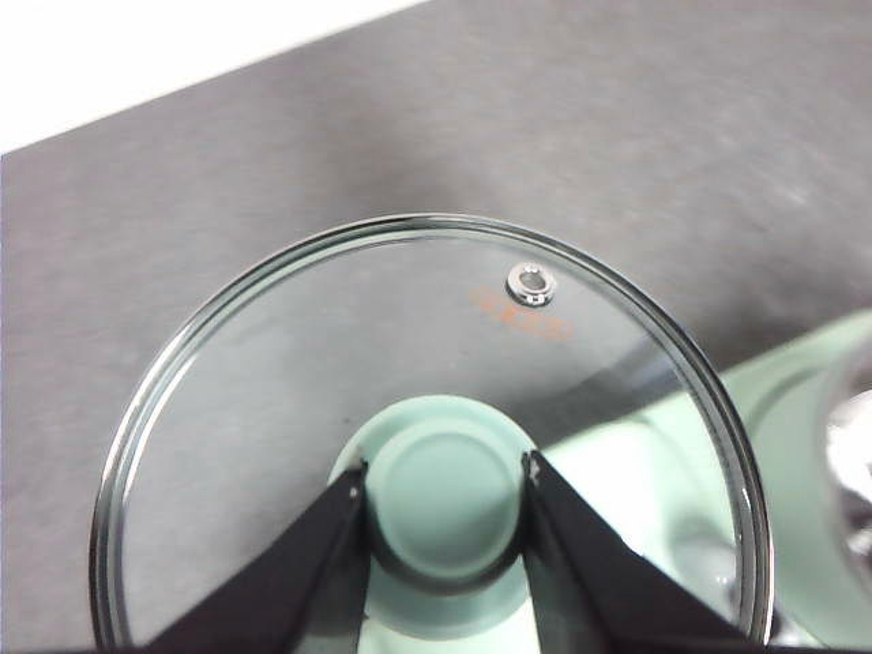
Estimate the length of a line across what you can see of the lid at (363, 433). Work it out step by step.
True size: about 15.1 cm
Edges: (117, 433), (741, 433)
Size in the image = 741 - 117 = 624 px
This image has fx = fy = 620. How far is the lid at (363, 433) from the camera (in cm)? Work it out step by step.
Distance from the camera = focal length * true size / size in the image = 620 * 15.1 / 624 = 15.0 cm
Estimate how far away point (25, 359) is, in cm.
41.4
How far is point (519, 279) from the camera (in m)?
0.17
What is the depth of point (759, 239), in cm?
42.7
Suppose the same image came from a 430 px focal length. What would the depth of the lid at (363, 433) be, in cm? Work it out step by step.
Distance from the camera = focal length * true size / size in the image = 430 * 15.1 / 624 = 10.4 cm
